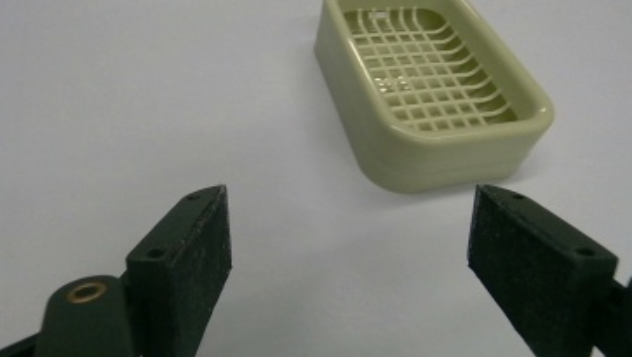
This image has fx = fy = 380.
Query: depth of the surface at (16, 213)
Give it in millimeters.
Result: 147mm.
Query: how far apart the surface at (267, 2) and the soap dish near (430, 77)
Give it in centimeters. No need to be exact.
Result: 13cm.
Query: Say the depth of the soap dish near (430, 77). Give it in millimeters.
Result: 201mm.
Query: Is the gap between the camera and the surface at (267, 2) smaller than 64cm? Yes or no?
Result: Yes.
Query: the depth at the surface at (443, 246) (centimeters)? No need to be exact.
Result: 16cm.
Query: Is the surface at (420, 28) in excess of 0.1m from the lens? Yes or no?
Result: Yes.
